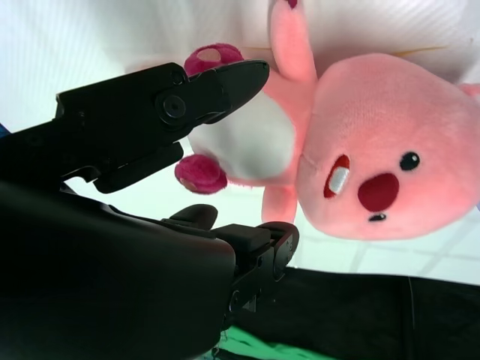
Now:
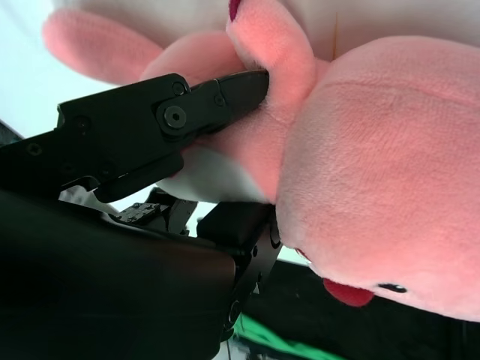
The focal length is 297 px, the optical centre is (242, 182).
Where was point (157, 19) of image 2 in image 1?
hidden
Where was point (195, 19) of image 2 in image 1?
hidden
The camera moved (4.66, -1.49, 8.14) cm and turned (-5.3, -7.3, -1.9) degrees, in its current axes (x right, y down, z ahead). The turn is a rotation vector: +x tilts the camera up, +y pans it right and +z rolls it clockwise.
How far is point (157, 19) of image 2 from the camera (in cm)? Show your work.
Same point in image 1: hidden, so can't triangulate
Depth ≈ 14.7 cm
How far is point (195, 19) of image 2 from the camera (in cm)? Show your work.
Same point in image 1: hidden, so can't triangulate
Depth ≈ 14.1 cm
